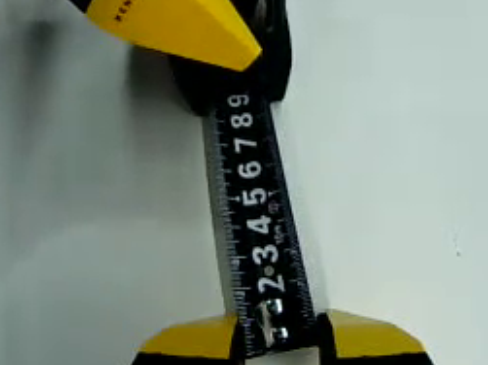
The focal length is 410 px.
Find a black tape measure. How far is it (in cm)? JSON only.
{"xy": [257, 235], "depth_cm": 11.9}
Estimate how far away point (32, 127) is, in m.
0.166
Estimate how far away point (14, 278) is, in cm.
13.1
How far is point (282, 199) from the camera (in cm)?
12.5
